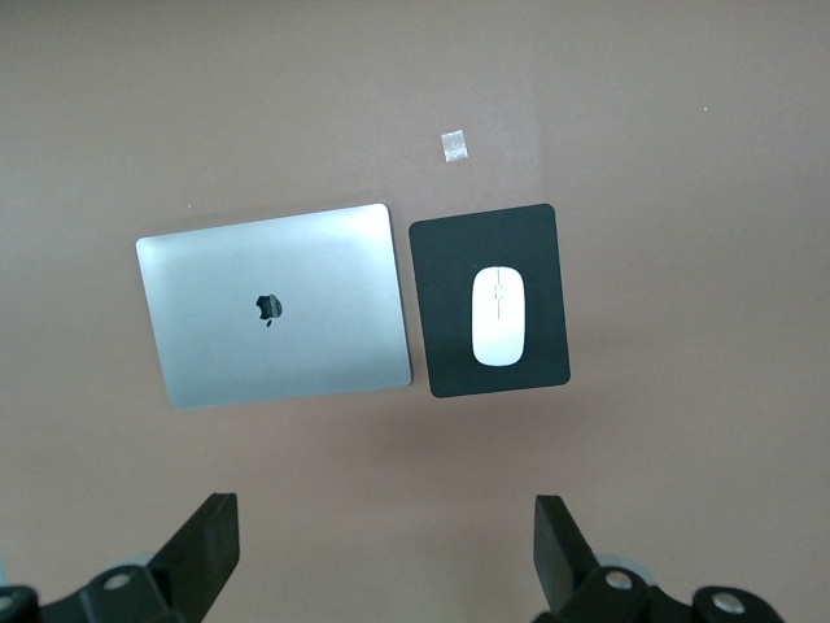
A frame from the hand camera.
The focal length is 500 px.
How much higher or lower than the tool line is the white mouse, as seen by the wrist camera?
6.3 centimetres up

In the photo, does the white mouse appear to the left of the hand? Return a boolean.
false

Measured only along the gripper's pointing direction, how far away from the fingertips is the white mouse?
40.9 centimetres

